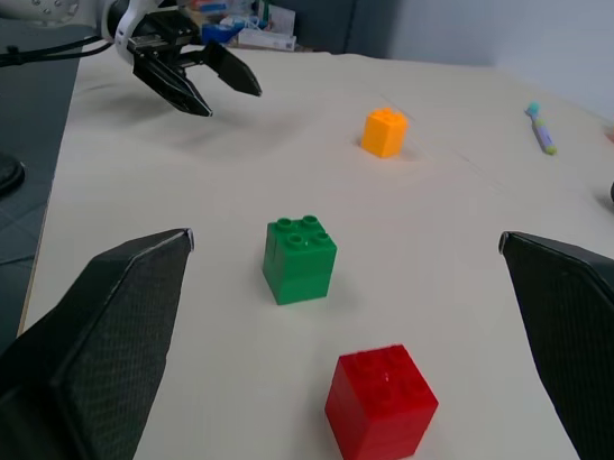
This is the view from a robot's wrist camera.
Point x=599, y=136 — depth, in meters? Roughly 0.641 m
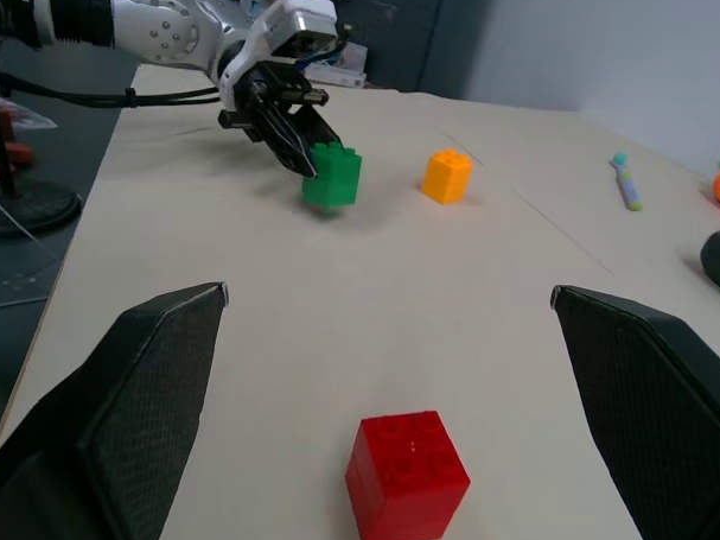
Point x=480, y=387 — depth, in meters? Roughly 0.243 m
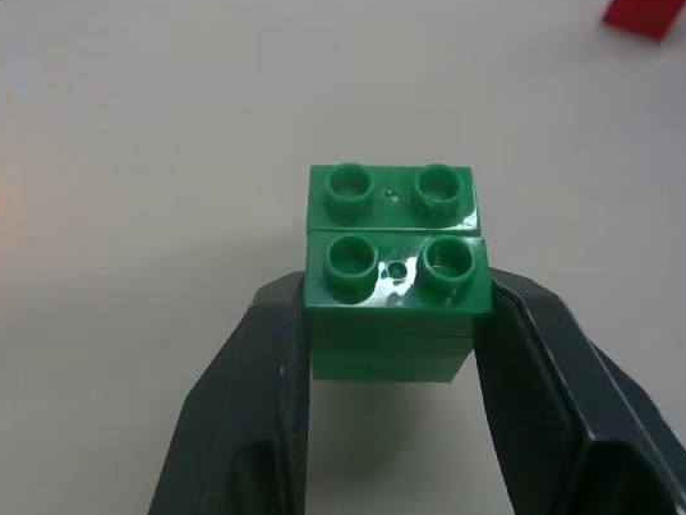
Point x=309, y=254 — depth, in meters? Roughly 0.091 m
